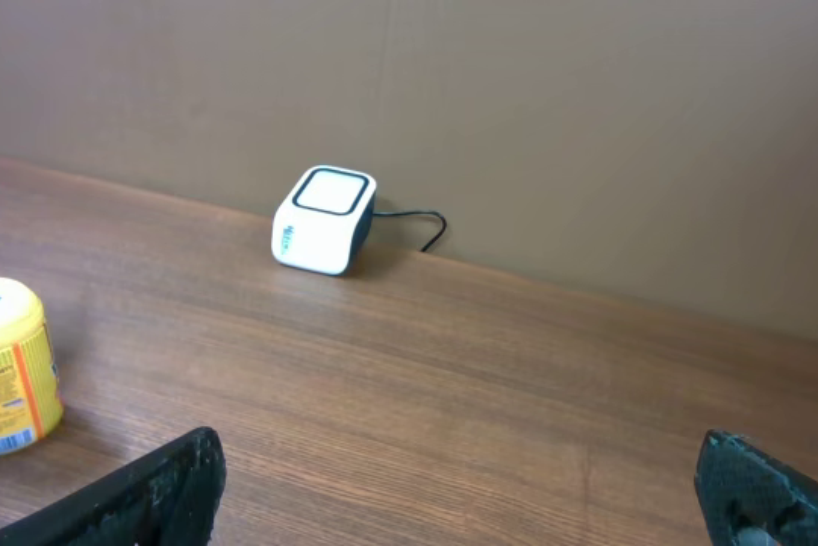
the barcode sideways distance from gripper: Left by 0.259 meters
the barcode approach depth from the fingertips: 0.137 meters
